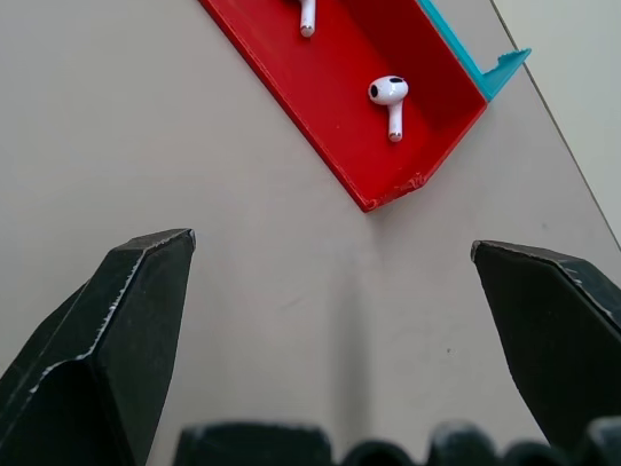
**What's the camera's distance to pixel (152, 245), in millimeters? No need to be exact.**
Looks like 80 millimeters.

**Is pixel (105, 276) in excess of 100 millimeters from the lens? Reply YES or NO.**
NO

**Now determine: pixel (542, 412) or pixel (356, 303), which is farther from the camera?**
That's pixel (356, 303).

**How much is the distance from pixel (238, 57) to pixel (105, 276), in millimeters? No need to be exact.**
Estimated: 135 millimeters.

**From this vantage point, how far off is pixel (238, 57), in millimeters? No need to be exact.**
About 179 millimeters from the camera.

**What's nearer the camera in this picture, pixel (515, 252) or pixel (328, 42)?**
Pixel (515, 252) is nearer.

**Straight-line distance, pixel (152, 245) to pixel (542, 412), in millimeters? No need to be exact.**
About 74 millimeters.

